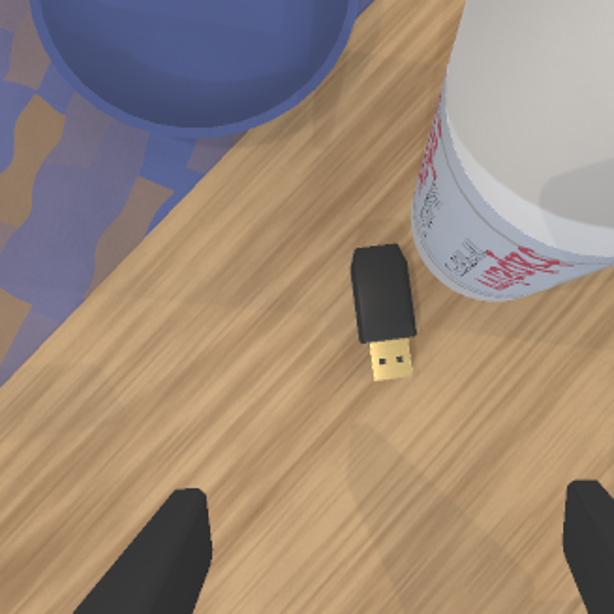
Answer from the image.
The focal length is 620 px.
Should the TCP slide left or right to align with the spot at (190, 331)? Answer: Left, judging by the image.
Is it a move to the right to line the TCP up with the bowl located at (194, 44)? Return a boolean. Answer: false
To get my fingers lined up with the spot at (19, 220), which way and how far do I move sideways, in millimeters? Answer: 114 mm to the left to line up with the spot at (19, 220).
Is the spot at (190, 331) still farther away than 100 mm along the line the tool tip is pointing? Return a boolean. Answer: false
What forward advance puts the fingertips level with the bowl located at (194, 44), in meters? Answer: Estimated 0.113 m.
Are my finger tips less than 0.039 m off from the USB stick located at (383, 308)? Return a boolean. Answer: false
